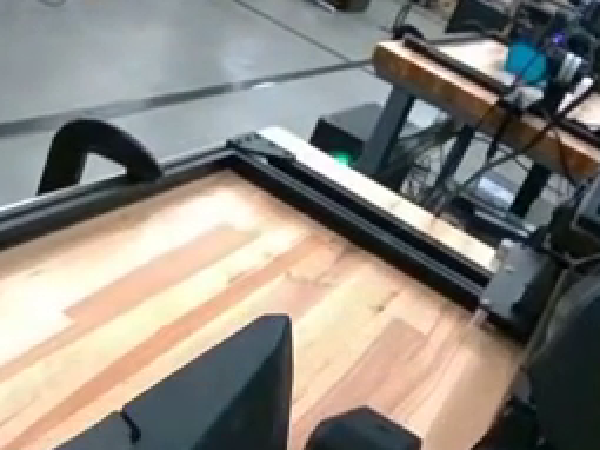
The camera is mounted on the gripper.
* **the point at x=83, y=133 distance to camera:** 702 mm.
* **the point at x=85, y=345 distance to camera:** 517 mm.
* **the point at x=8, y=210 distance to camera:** 595 mm.
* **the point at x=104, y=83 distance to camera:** 3315 mm.
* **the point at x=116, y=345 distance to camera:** 527 mm.
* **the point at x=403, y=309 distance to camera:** 715 mm.
